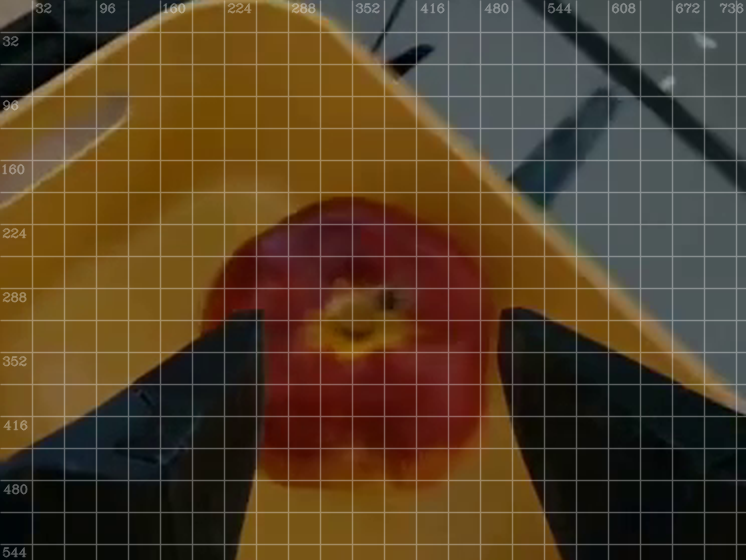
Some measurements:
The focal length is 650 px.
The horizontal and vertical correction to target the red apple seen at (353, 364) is 1 cm to the left and 2 cm down.
